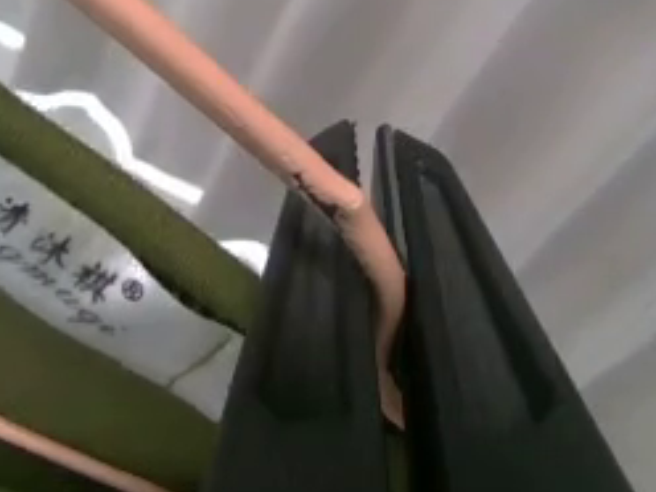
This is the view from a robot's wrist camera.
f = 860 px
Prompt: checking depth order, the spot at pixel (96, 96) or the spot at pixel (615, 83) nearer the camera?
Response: The nearer one is the spot at pixel (615, 83).

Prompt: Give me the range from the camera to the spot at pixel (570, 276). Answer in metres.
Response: Roughly 1.18 metres from the viewpoint.

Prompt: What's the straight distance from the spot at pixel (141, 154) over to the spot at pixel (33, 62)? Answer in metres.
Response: Best guess: 0.24 metres.

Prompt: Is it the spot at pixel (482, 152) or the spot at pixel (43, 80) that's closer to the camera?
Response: The spot at pixel (482, 152), by the look of it.

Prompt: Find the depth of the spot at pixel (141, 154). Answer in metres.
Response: Somewhere near 1.47 metres.

